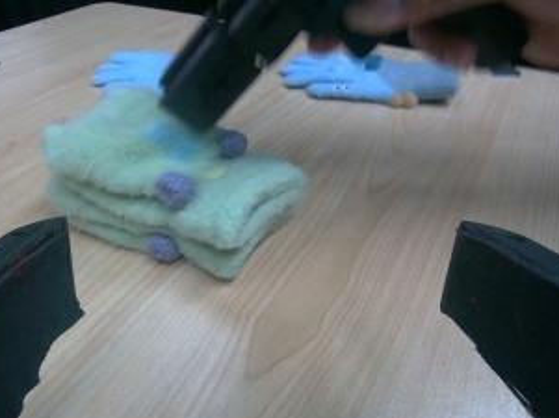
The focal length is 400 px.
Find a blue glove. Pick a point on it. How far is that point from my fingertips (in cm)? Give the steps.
Where the fingertips would meet: pixel (255, 250), depth ≈ 11.4 cm
Blue glove: pixel (337, 77), depth ≈ 31.7 cm
Ahead = object depth - fingertip depth = 31.7 - 11.4 = 20.3 cm
Right of the fingertips ≈ 8.2 cm
Down from the fingertips ≈ -12.3 cm
Total distance = √(ahead² + right² + down²) = √(20.3² + 8.2² + (-12.3)²) = 25.1 cm
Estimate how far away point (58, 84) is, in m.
0.351
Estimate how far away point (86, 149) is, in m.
0.175
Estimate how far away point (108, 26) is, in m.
0.478
